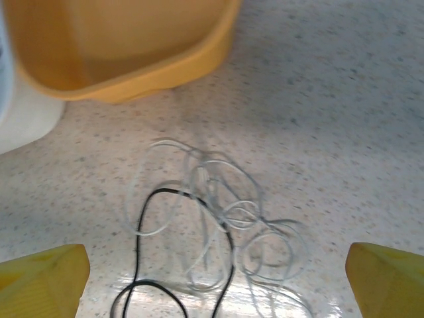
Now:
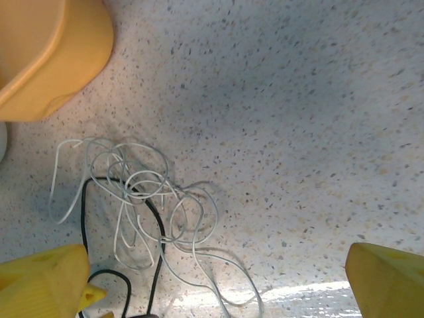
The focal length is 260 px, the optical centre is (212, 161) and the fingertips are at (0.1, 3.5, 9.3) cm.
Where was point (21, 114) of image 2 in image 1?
[112, 97]
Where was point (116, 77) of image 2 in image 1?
[219, 85]
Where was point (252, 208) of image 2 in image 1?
[334, 258]
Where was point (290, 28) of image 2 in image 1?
[419, 102]
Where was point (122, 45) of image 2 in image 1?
[233, 54]
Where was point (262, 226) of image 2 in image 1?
[340, 277]
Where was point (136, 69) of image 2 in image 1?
[244, 85]
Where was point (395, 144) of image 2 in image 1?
out of view
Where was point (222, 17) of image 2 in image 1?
[353, 67]
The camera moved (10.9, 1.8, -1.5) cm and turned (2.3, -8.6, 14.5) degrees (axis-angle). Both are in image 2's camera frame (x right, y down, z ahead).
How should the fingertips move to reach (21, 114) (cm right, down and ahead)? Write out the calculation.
Match in image 1: (112, 97)
Lens distortion: small
Without the rotation = (112, 97) rotated by (-2.3, 8.6, -14.5) degrees = (144, 131)
Shift in x = 144 − 21 = 123 px
Pixels from centre = 144 − 212 = -68 px
Depth = (focal length × move right − pixels from centre × move ahead) / shift = (260 × 10.9 − (-68) × (-1.5)) / 123 = (2834 − 102) / 123 = 2732 / 123 = 22.2 cm
Right of the camera ≈ -16.6 cm
Down from the camera ≈ -4.1 cm
From the fingertips = (right, down, depth) − fingertips = (-16.6, -4.1, 22.2) − (0.1, 3.5, 9.3) = (-16.7, -7.6, 12.9) cm
Is that point where the fingertips would close? no
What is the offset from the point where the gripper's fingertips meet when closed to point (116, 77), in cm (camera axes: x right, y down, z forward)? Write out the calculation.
Match in image 1: (219, 85)
Lens distortion: small
Without the rotation = (219, 85) rotated by (-2.3, 8.6, -14.5) degrees = (240, 91)
Shift in x = 240 − 116 = 124 px
Pixels from centre = 240 − 212 = 28 px
Depth = (focal length × move right − pixels from centre × move ahead) / shift = (260 × 10.9 − 28 × (-1.5)) / 124 = (2834 − (-42)) / 124 = 2876 / 124 = 23.2 cm
Right of the camera ≈ -8.6 cm
Down from the camera ≈ -7.6 cm
From the fingertips = (right, down, depth) − fingertips = (-8.6, -7.6, 23.2) − (0.1, 3.5, 9.3) = (-8.7, -11.1, 13.9) cm
Is that point where the fingertips would close? no
